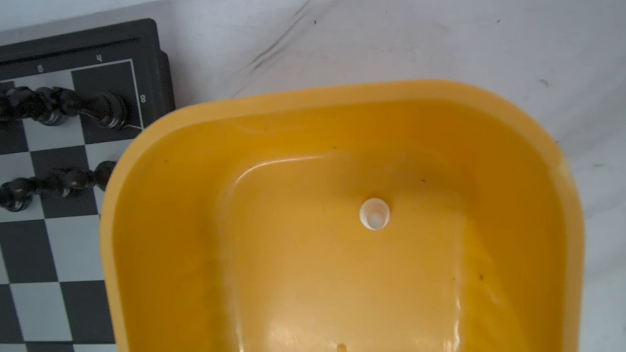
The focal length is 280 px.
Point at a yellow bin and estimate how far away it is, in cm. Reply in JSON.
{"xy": [246, 264], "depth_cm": 16.5}
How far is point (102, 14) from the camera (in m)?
0.159
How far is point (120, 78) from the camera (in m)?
0.143
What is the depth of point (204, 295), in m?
0.156
